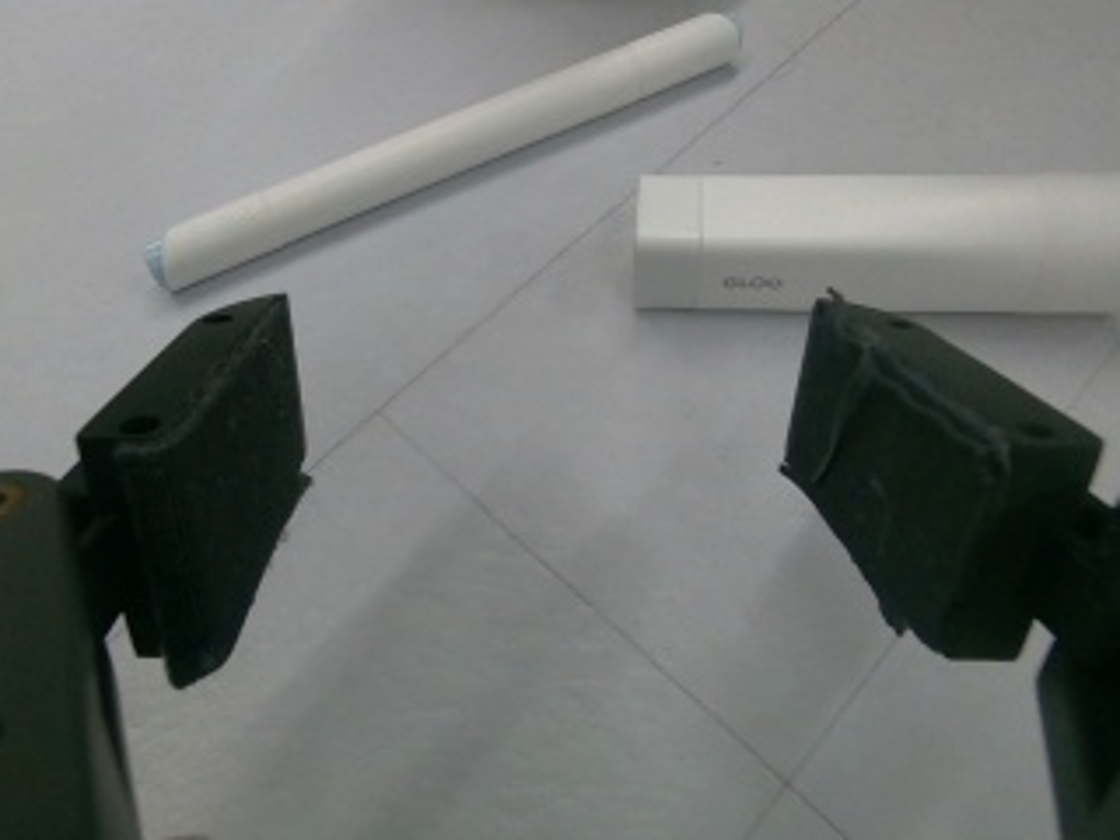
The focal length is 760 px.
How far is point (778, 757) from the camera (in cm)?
11.0
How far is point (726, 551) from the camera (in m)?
0.126
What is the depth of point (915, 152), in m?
0.164
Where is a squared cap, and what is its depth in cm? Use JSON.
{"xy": [670, 243], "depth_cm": 13.7}
